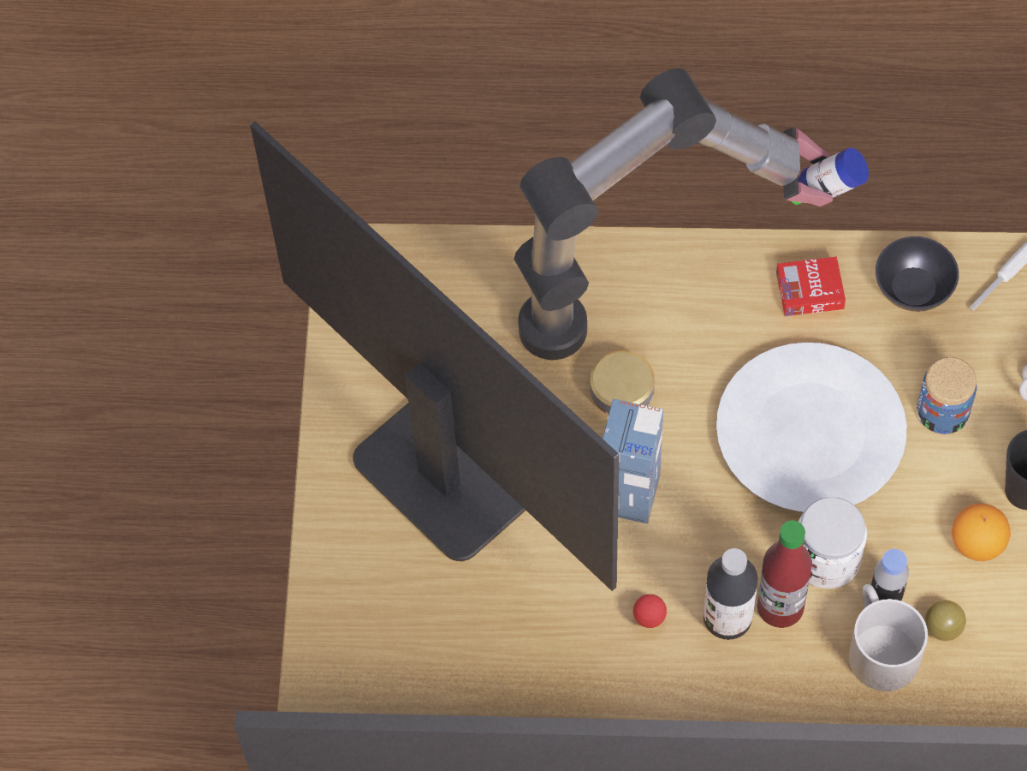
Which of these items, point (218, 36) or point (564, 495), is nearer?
point (564, 495)

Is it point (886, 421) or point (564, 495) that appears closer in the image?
point (564, 495)

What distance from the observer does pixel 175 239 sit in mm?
4427

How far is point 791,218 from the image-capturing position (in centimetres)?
441.3

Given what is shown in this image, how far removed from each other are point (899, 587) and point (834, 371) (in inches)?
13.67

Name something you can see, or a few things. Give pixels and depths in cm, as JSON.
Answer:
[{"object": "bottle", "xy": [785, 577], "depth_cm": 322.4}, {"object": "box", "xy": [636, 456], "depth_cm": 325.9}]

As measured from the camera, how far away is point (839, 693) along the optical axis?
130.45 inches

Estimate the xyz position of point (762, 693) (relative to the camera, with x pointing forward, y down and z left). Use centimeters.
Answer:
(331.6, 38.5, -31.1)

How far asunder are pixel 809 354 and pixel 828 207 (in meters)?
0.950

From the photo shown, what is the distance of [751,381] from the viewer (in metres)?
3.501

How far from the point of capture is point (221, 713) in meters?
4.041

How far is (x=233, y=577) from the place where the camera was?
13.594 ft

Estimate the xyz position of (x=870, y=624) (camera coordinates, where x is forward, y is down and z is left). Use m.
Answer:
(3.335, 0.300, -0.450)

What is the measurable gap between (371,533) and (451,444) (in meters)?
0.190

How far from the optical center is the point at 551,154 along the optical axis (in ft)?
14.708

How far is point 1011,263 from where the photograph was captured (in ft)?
11.699

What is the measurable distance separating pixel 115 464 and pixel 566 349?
1.025 m

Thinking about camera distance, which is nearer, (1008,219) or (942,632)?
(942,632)
